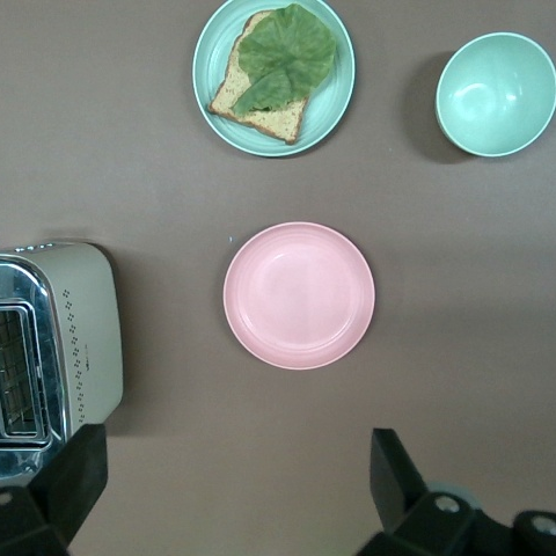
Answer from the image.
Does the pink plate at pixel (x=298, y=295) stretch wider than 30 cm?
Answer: no
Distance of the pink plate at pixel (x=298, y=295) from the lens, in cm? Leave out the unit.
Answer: 61.5
